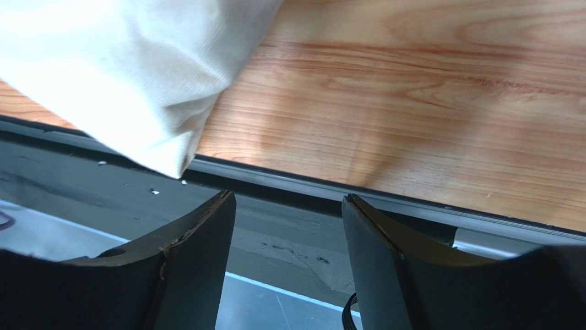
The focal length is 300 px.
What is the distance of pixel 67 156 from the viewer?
223mm

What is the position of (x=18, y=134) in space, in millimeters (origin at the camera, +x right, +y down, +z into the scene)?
(-218, -24, 235)

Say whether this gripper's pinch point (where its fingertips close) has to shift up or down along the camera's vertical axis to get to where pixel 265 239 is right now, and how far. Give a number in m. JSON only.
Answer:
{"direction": "down", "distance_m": 0.035}

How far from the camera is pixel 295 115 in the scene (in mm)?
125

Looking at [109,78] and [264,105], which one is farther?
[264,105]

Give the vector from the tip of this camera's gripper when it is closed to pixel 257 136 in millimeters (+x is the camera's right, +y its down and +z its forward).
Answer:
(-14, -30, -8)

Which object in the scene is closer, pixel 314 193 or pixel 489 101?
pixel 489 101

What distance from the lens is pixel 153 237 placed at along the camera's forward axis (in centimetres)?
9.0

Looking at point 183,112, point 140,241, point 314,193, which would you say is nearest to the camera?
point 140,241

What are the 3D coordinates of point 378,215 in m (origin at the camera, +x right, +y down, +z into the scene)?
(0.032, 0.019, 0.107)

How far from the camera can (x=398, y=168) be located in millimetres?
126

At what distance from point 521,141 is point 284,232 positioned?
0.13 meters

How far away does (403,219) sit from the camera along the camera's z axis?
0.15 m

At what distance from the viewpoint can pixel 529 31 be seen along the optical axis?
3.08 inches

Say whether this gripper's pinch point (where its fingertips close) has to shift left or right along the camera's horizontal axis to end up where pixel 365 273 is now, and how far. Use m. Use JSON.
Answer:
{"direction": "right", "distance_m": 0.028}

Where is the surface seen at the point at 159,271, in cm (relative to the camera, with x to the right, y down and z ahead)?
(-3.0, 2.5, 6.8)

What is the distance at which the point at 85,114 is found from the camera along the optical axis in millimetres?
124

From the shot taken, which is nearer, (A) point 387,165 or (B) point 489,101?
(B) point 489,101

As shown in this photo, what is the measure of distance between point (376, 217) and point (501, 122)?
5.2 cm

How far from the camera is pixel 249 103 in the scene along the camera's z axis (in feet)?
0.42

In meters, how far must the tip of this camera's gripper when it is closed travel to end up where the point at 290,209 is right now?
0.03

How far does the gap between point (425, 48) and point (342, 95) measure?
3.2 centimetres

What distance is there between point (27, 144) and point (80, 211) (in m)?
0.08

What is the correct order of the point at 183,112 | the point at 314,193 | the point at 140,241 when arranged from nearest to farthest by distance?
the point at 140,241 → the point at 183,112 → the point at 314,193

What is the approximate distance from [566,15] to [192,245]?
0.387 feet

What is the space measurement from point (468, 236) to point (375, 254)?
0.08m

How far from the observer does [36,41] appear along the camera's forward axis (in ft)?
0.34
